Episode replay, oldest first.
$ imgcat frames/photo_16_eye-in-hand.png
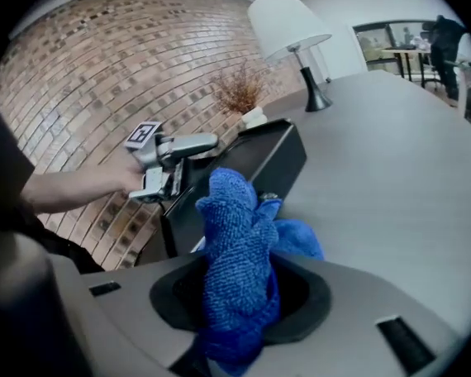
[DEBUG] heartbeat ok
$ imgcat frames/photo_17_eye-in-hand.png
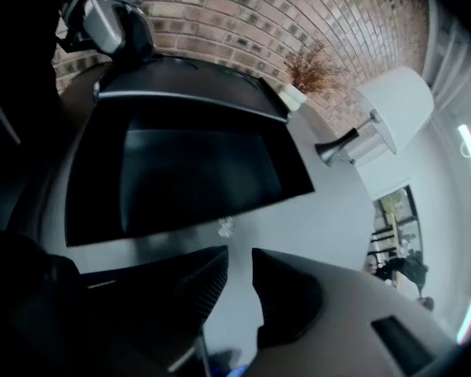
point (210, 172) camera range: 15.6 centimeters
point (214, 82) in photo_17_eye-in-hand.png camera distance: 13.5 centimeters
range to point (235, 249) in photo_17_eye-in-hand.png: 13.4 centimeters
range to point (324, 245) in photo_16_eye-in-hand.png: 10.7 centimeters
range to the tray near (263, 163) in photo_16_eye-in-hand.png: 14.5 centimeters
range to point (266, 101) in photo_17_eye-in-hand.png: 16.7 centimeters
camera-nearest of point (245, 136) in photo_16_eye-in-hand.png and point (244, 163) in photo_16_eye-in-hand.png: Point (244, 163) in photo_16_eye-in-hand.png
